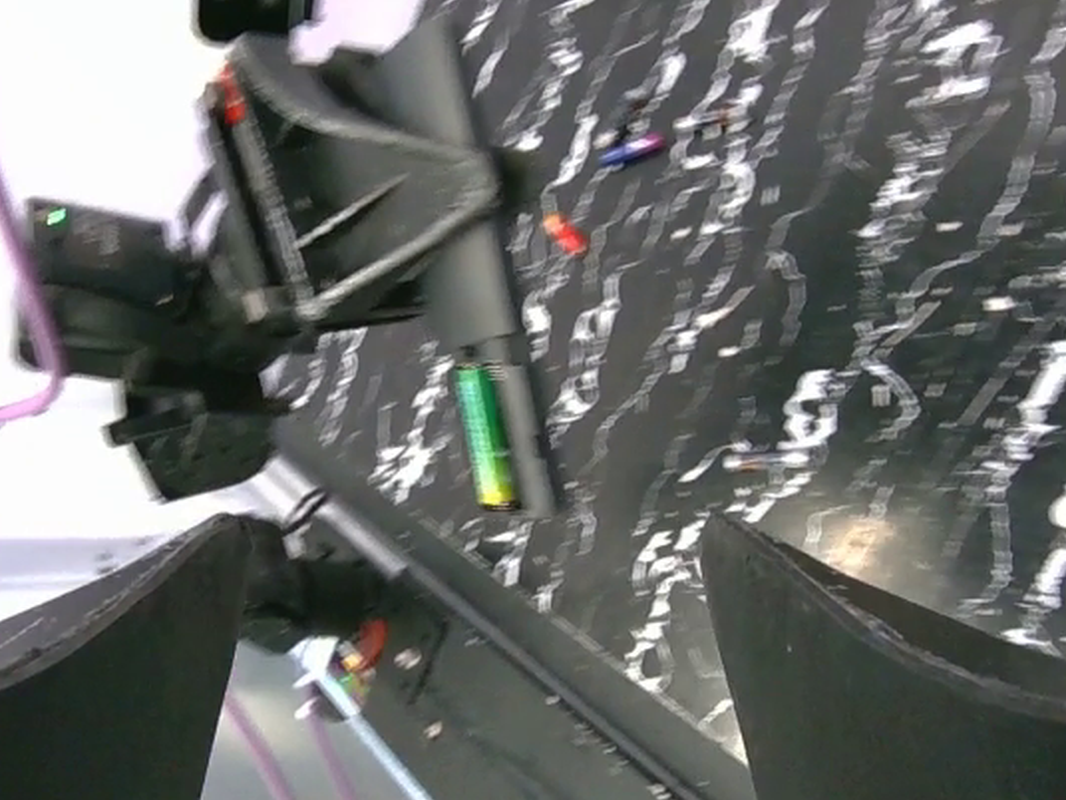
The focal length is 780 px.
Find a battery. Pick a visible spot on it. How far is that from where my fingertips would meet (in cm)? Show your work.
Where the fingertips would meet: pixel (477, 536), depth ≈ 14.9 cm
Battery: pixel (482, 434), depth ≈ 23.9 cm
Forward = object depth - fingertip depth = 23.9 - 14.9 = 9.0 cm
Right of the fingertips ≈ 0.0 cm
Down from the fingertips ≈ -1.9 cm
Distance = sqrt(forward^2 + right^2 + down^2) = sqrt(9.0^2 + 0.0^2 + (-1.9)^2) = 9.2 cm
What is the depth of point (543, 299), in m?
0.566
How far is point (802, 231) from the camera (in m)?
0.436
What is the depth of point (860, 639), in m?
0.087
